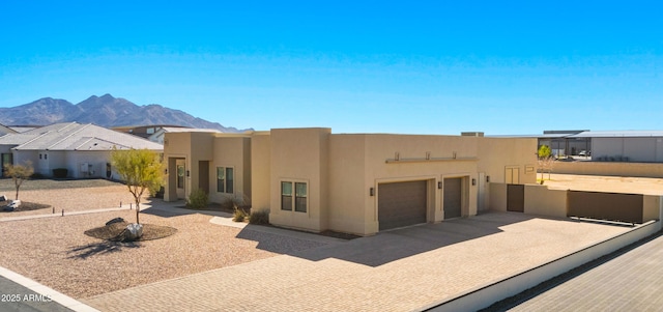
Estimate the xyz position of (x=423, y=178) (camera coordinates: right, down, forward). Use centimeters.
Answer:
(370, 92, 1881)

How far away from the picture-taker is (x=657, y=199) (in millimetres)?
18844

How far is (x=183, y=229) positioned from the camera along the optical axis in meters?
17.8

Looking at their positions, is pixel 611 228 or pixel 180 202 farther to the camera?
pixel 180 202

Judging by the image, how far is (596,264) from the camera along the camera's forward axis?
13.2m

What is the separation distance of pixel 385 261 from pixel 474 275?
2.42 m

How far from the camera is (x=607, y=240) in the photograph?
46.9 feet

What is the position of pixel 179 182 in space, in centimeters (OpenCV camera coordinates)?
(-879, 156, 2698)

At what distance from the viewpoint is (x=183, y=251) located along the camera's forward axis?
14156 mm

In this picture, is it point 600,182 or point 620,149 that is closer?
point 600,182

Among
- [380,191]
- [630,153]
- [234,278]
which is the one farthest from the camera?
[630,153]

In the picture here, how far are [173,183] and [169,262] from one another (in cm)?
1471

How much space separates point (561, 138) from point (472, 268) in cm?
5739

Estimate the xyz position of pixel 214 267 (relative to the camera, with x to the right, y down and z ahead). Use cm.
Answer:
(-308, 296, 1231)

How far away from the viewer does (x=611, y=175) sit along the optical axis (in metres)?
42.9

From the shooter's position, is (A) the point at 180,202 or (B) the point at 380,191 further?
(A) the point at 180,202

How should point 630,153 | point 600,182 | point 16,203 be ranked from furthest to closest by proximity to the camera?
point 630,153, point 600,182, point 16,203

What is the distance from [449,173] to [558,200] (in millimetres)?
5703

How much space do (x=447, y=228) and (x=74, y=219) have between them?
50.7 ft

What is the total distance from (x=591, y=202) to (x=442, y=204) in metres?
6.73

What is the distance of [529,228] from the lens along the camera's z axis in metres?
18.5

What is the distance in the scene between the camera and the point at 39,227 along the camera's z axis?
17.7m

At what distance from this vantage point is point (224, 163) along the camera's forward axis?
24812 mm
